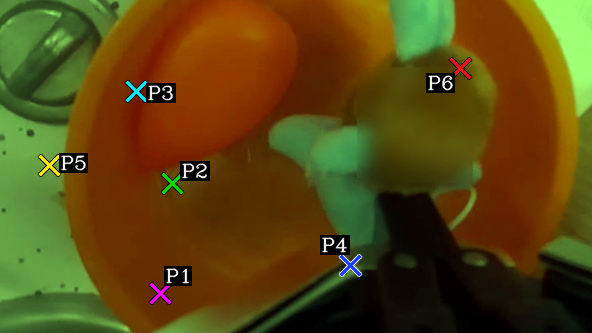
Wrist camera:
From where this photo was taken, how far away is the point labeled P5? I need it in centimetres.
~23.9 cm.
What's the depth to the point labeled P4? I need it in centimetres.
~12.7 cm.
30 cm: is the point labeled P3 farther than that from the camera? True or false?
False.
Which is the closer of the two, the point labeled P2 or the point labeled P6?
The point labeled P6.
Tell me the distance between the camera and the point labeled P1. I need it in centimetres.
~20.8 cm.
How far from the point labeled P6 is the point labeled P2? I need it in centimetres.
~12.6 cm.
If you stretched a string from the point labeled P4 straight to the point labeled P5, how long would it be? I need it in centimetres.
~15.6 cm.
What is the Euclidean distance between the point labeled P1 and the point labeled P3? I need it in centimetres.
~6.8 cm.
